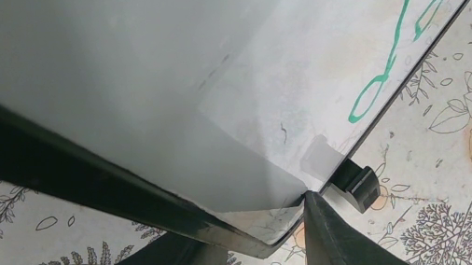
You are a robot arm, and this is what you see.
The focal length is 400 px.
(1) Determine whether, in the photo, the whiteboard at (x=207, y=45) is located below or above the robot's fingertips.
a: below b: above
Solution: b
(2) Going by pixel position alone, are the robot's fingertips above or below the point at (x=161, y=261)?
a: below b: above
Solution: b
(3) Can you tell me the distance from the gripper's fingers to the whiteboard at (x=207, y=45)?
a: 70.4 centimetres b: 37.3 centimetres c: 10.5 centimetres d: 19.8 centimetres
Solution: c
